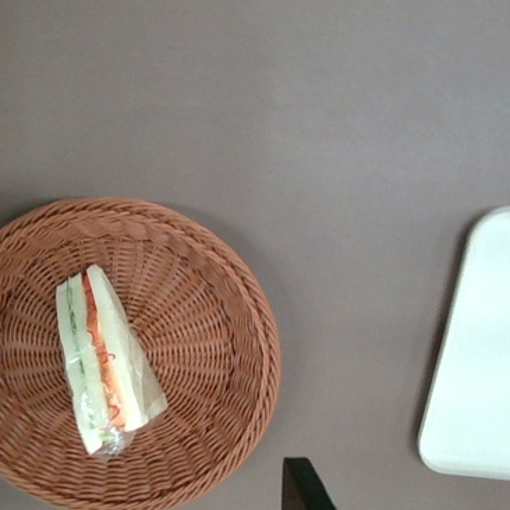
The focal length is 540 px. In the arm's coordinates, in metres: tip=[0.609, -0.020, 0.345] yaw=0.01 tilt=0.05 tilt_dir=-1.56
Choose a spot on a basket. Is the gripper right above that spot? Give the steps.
Basket: at (215, 407)
Spot straight below the gripper: (180, 268)
Error right in the picture ~ 0.032 m
Error up in the picture ~ -0.139 m
Picture right, in the arm's axes = (cos(yaw), sin(yaw)) = (cos(0.01), sin(0.01)) = (1.000, 0.010)
Picture up, in the arm's axes = (-sin(yaw), cos(yaw)) = (-0.010, 1.000)
Move = error right * picture right + error up * picture up = 0.032 * (1.000, 0.010) + (-0.139) * (-0.010, 1.000) = (0.033, -0.139) m
New position = tip + move = (0.609, -0.020) + (0.033, -0.139) = (0.642, -0.159) m
Distance to move = sqrt(0.033**2 + (-0.139)**2) = 0.143 m
Lined up (within 0.02 m)? 0.143 >= 0.02, so no
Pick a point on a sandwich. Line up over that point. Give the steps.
Sandwich: at (105, 362)
Spot straight below the gripper: (180, 268)
Error right in the picture ~ -0.058 m
Error up in the picture ~ -0.059 m
Picture right, in the arm's axes = (cos(yaw), sin(yaw)) = (cos(0.01), sin(0.01)) = (1.000, 0.010)
Picture up, in the arm's axes = (-sin(yaw), cos(yaw)) = (-0.010, 1.000)
Move = error right * picture right + error up * picture up = -0.058 * (1.000, 0.010) + (-0.059) * (-0.010, 1.000) = (-0.057, -0.060) m
New position = tip + move = (0.609, -0.020) + (-0.057, -0.060) = (0.552, -0.080) m
Distance to move = sqrt((-0.057)**2 + (-0.060)**2) = 0.083 m
Lined up before the move (within 0.02 m)? 0.083 >= 0.02, so no
